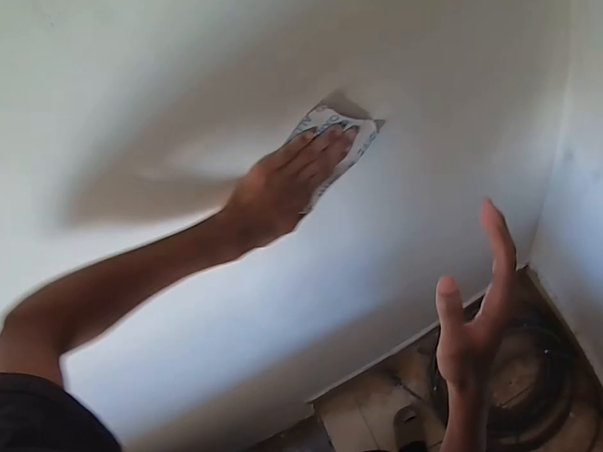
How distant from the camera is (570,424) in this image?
3.249 feet

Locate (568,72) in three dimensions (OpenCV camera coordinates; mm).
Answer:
(438, -268, 506)

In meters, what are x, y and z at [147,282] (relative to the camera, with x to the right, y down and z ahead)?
(-0.150, 0.053, 0.361)

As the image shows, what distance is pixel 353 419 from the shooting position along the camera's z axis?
1.371 metres

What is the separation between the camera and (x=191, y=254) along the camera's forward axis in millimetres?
394

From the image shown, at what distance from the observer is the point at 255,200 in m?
0.422

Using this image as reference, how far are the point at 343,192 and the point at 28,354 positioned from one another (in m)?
0.396

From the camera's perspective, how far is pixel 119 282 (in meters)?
0.333

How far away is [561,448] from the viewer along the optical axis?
0.966m

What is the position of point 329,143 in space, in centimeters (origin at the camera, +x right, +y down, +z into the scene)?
(3.2, -9.2, 43.7)

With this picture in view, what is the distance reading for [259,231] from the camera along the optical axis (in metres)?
0.440

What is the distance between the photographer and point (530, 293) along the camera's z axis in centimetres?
124.8

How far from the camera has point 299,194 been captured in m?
0.452
